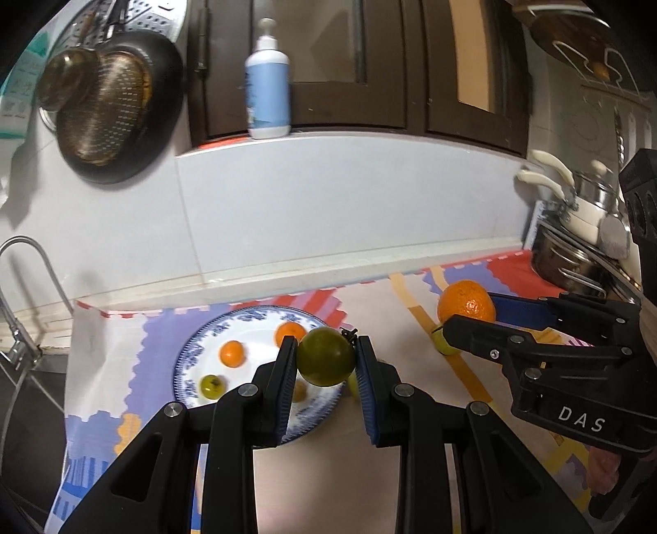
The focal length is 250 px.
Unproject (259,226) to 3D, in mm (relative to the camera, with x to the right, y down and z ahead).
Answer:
(-96, -76, 351)

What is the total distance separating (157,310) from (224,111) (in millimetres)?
337

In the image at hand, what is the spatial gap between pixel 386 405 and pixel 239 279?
1.151 ft

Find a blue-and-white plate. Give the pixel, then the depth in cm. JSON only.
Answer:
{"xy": [193, 362], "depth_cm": 28.3}

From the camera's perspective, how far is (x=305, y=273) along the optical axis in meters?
0.397

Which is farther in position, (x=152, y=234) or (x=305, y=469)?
(x=152, y=234)

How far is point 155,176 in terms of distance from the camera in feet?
0.879

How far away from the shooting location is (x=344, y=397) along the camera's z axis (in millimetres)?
257

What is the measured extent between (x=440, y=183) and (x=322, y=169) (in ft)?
0.681

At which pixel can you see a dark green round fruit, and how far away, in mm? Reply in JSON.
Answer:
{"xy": [325, 356], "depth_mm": 102}

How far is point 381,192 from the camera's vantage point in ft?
1.199

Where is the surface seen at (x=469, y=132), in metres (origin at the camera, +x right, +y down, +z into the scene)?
(0.299, -0.305, 0.394)

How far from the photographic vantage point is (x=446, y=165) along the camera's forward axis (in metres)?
0.359

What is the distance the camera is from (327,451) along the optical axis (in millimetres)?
203

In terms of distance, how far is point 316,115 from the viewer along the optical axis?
0.339 m

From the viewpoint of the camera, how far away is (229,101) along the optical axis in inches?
11.52

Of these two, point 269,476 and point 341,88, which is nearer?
point 269,476

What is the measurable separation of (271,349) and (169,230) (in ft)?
0.746

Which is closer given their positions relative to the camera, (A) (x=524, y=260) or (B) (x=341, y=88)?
(B) (x=341, y=88)
